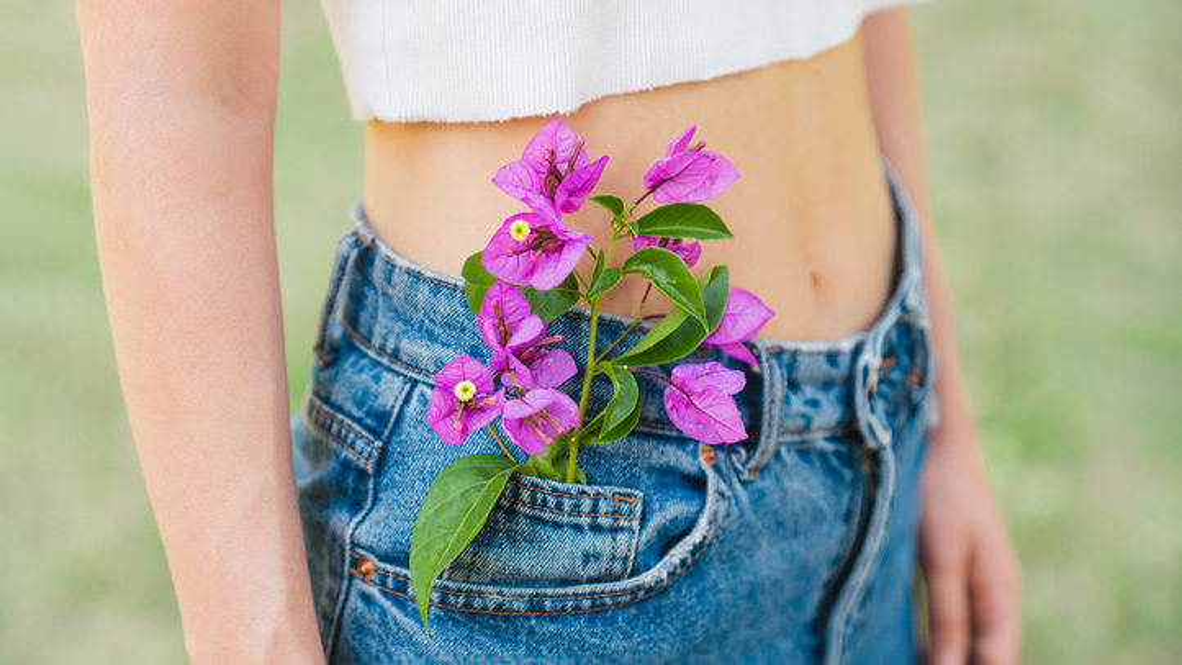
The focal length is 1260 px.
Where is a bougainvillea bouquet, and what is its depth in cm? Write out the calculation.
Position in the image: (537, 356)
Opposite edges: (415, 597), (704, 144)
Apparent span = sqrt((704 - 415)^2 + (597 - 144)^2) = 537 px
Physical span ≈ 21.9 cm
Distance from the camera = focal length * physical span / apparent span = 1260 * 21.9 / 537 = 51.4 cm
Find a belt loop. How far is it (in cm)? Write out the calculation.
Position in the image: (334, 294)
Opposite edges: (320, 359), (351, 231)
Apparent span = sqrt((351 - 320)^2 + (359 - 231)^2) = 132 px
Physical span ≈ 6.2 cm
Distance from the camera = focal length * physical span / apparent span = 1260 * 6.2 / 132 = 59.2 cm
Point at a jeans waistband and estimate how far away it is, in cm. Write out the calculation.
Position in the image: (771, 392)
Opposite edges: (329, 308), (929, 377)
Apparent span = sqrt((929 - 329)^2 + (377 - 308)^2) = 604 px
Physical span ≈ 28.4 cm
Distance from the camera = focal length * physical span / apparent span = 1260 * 28.4 / 604 = 59.2 cm
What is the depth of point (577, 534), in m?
0.546
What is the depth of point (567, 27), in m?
0.547
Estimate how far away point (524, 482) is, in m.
0.542
